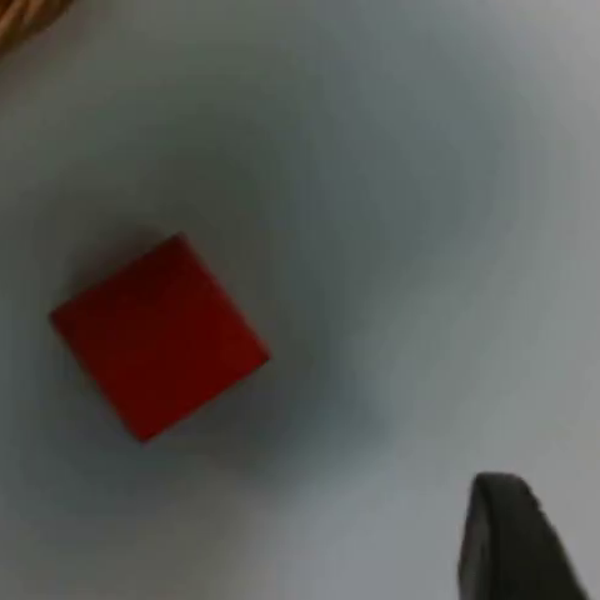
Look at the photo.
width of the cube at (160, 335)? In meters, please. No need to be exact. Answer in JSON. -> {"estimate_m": 0.05}
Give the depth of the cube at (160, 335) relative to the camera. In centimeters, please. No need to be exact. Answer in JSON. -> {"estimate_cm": 23}
